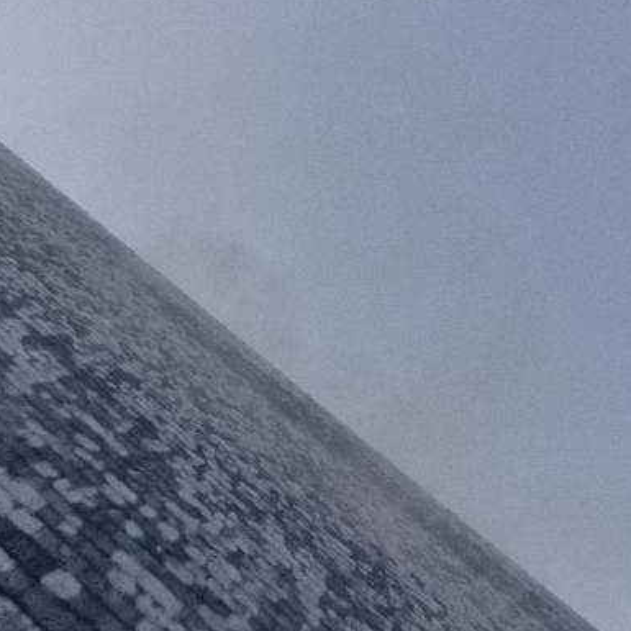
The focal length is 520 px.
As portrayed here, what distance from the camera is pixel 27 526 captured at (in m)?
5.59

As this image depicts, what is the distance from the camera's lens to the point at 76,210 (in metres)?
14.4

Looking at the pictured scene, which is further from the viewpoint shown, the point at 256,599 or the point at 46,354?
the point at 46,354

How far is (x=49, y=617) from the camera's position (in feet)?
16.1

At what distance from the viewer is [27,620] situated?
4.79 m

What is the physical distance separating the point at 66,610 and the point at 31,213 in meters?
9.92

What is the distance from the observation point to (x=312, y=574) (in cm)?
752

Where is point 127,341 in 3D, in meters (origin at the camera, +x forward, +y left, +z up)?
(10.26, 3.39, -0.53)

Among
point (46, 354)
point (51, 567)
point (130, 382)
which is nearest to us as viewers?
point (51, 567)

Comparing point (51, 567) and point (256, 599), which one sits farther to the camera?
point (256, 599)

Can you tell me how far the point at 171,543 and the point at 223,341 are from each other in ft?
22.7

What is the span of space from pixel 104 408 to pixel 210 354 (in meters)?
4.21

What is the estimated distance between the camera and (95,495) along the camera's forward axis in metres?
6.46

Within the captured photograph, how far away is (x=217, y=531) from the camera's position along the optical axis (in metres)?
7.13

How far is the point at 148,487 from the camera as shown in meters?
7.11

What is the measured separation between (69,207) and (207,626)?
38.3 ft

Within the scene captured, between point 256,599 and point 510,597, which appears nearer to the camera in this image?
point 256,599

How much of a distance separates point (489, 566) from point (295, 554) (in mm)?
5846

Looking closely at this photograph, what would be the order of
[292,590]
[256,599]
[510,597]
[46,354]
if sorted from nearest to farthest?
1. [256,599]
2. [292,590]
3. [46,354]
4. [510,597]

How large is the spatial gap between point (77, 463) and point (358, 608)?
4.32 metres

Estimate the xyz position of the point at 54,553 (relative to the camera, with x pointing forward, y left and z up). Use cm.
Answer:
(550, 254, -238)

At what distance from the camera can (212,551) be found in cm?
675

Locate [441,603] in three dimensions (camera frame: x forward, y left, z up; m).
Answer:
(8.78, -2.25, -5.11)
